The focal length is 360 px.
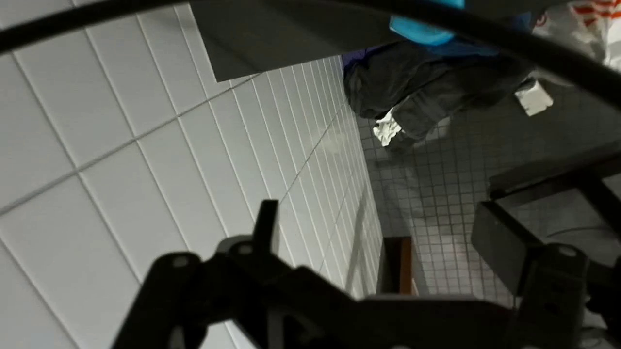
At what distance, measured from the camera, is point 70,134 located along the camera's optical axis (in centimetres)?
30.4

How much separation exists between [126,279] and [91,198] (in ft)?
0.277

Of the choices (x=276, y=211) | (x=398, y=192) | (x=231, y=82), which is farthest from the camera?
(x=398, y=192)

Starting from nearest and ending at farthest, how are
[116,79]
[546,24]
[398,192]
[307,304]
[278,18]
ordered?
1. [307,304]
2. [116,79]
3. [278,18]
4. [546,24]
5. [398,192]

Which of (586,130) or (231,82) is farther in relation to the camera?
(586,130)

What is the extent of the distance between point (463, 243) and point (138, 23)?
164.2 centimetres

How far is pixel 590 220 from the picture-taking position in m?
1.461

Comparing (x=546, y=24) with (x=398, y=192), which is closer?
(x=546, y=24)

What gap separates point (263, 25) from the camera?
0.464 m

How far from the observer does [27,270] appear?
260 mm

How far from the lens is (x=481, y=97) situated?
1.331 metres

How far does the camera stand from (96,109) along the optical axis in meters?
0.331

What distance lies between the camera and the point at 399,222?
1717mm

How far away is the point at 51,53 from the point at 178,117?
157 mm

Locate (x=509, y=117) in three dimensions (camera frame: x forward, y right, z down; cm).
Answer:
(137.3, 76.5, -22.1)

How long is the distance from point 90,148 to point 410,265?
1441mm

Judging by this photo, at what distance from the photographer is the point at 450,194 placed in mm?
1579

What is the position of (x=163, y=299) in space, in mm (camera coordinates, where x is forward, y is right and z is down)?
(90, -37, 32)

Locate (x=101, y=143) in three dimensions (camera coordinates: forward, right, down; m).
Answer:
(0.333, -0.196, -0.029)

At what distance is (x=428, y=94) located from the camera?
4.307 feet

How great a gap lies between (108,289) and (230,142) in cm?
27.8

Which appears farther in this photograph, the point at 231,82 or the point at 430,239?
the point at 430,239

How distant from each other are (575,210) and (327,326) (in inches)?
69.07
